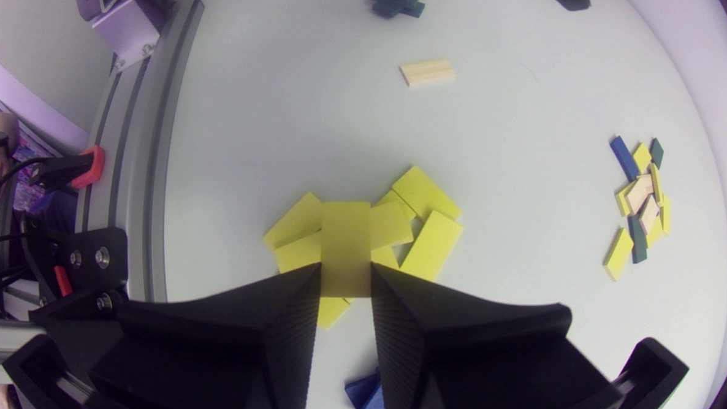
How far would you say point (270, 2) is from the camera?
0.747 ft

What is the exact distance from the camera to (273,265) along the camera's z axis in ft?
0.531

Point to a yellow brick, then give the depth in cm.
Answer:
[346, 247], 13.2 cm

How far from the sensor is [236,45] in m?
0.211

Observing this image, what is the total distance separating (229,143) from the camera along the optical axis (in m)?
0.183

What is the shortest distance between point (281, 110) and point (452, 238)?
0.474 feet

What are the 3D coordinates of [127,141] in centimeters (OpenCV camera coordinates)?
(-16.9, -4.4, 14.5)

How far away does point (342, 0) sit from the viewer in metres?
0.223

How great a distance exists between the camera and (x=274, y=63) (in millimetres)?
202

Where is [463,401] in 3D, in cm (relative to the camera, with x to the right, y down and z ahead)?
(1.9, 3.7, 4.1)

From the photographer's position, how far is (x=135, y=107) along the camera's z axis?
0.502 ft

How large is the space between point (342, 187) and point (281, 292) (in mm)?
102

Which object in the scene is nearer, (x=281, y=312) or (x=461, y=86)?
(x=281, y=312)

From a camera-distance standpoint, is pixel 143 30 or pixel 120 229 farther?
pixel 143 30

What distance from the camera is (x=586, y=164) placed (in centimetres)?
17.6

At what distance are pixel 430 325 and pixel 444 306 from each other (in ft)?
0.042

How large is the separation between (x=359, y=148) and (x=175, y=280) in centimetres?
15.8

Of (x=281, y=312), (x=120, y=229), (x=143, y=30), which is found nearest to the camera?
(x=281, y=312)
